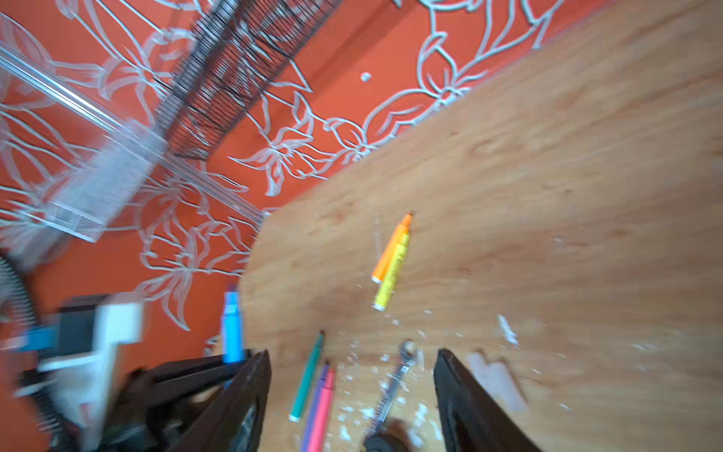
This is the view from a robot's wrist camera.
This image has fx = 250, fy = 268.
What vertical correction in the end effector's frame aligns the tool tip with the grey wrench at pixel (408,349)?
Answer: 195 mm down.
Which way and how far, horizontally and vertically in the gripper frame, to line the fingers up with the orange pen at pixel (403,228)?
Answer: 86 mm right, 112 mm down.
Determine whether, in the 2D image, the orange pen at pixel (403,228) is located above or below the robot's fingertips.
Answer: Above.
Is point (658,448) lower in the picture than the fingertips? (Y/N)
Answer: Y.
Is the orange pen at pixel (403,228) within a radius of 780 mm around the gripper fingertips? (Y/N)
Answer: Y.
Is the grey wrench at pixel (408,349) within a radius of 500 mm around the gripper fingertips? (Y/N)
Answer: Y.
